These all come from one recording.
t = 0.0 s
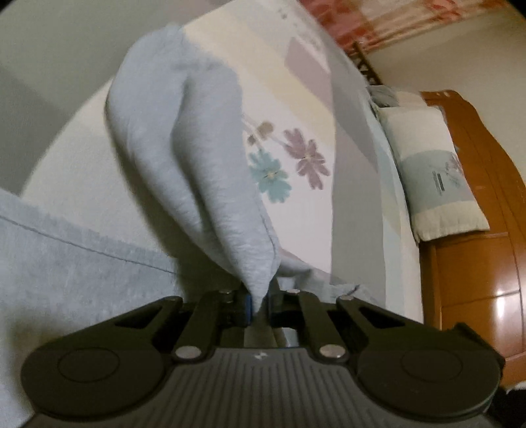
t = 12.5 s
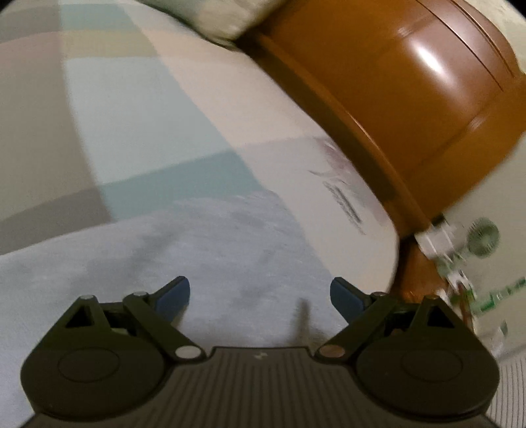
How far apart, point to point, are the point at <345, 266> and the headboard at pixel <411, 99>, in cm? 41.2 cm
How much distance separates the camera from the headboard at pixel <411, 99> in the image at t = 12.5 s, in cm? 40.3 cm
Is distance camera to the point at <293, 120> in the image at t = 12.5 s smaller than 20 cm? nope
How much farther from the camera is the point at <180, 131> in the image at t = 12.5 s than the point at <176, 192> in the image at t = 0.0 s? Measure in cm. 9.0 cm
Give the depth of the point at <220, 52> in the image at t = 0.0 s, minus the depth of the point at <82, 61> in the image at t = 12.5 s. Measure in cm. 9.1 cm
